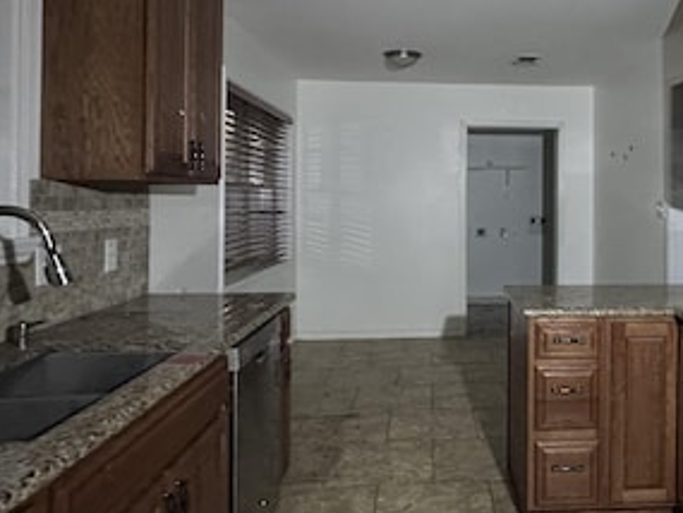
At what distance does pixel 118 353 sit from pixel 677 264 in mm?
3267

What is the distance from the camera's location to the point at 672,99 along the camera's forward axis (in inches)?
146

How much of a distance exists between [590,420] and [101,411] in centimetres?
170

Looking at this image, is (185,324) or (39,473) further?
(185,324)

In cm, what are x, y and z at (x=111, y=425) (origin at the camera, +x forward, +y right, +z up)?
(137, -40, -31)

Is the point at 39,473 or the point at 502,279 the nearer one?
the point at 39,473

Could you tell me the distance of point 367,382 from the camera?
15.0 feet

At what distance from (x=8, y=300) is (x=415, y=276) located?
4.01 metres

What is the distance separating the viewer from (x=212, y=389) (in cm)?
197

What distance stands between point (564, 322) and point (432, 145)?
3.54 metres

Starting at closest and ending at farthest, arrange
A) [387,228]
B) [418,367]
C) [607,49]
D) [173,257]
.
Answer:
[173,257], [607,49], [418,367], [387,228]

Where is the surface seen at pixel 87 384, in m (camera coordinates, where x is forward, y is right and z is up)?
(1.93, -0.63, -0.32)

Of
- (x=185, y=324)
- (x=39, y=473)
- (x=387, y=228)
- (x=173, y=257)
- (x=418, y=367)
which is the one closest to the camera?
(x=39, y=473)

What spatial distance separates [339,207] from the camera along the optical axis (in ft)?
19.0

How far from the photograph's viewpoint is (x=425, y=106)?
18.3 ft

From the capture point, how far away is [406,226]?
18.9 feet

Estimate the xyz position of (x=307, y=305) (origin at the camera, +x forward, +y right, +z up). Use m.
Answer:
(5.89, -0.22, -0.40)

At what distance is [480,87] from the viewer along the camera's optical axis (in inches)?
217

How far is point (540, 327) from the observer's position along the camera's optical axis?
2321 mm

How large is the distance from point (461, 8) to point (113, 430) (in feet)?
9.07

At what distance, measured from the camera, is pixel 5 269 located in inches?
83.0

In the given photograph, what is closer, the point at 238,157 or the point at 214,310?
the point at 214,310

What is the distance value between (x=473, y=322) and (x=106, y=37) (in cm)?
499
